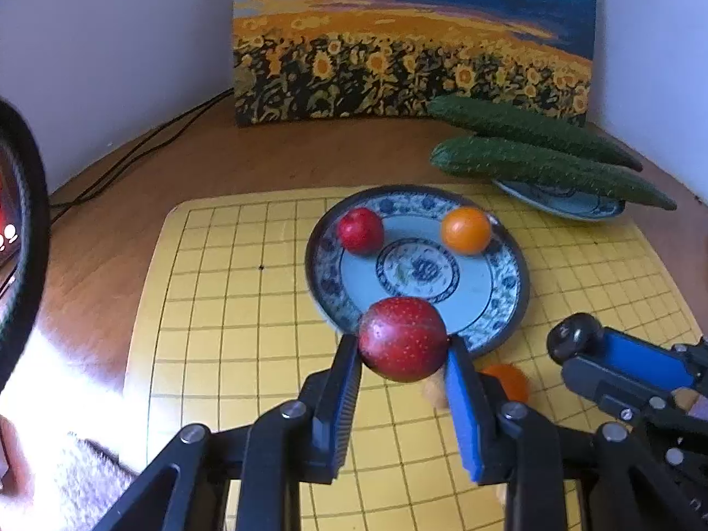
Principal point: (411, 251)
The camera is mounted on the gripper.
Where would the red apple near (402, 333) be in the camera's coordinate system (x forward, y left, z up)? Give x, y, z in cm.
(10.5, -0.1, -2.4)

